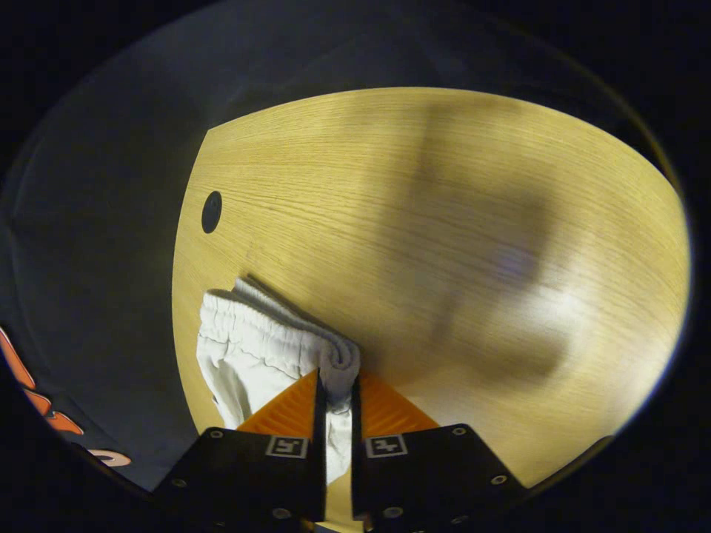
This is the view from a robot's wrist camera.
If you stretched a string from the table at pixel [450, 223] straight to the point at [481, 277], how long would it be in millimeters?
39

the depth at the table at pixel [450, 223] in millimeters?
127

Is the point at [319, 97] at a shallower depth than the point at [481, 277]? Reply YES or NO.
NO

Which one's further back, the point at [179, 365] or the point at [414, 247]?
point at [179, 365]

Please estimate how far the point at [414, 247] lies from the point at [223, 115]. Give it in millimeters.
444

